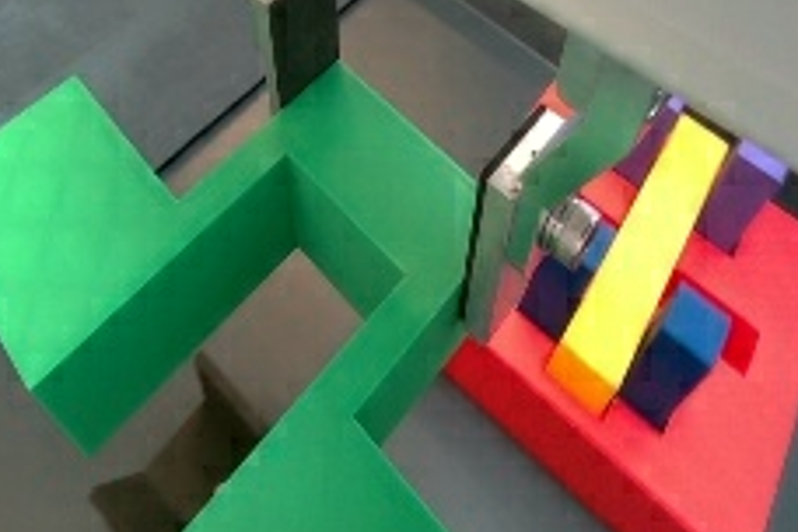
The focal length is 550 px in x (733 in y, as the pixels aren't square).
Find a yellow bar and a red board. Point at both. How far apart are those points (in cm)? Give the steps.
Yellow bar: at (593, 358), depth ≈ 31.3 cm
Red board: at (694, 498), depth ≈ 31.1 cm
Gap in the image plane ≈ 8.4 cm
Depth gap = 31.3 − 31.1 = 0.2 cm
Straight-line distance = √(gap in the image plane² + depth gap²) = √(8.4² + 0.2²) = 8.4 cm
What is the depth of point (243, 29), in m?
0.485
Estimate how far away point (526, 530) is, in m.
0.353
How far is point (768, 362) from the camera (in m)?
0.354
